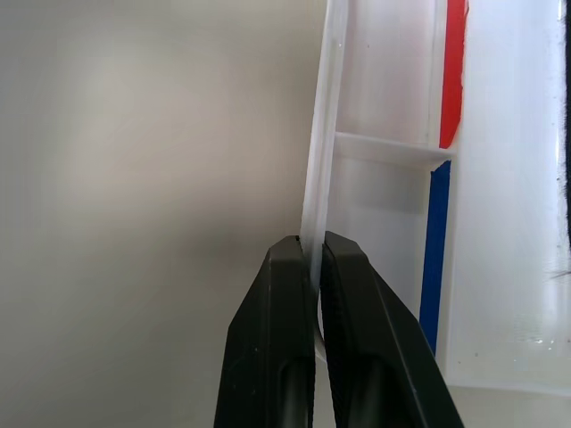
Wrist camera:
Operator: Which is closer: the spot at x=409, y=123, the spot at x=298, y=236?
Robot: The spot at x=298, y=236.
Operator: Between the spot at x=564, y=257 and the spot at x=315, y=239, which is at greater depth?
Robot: The spot at x=564, y=257.
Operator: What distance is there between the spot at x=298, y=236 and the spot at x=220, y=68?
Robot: 0.072 m.
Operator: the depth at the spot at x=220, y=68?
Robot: 0.123 m.
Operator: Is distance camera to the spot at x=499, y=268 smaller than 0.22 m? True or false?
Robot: True.
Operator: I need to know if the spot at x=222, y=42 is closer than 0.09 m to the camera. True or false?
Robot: False.
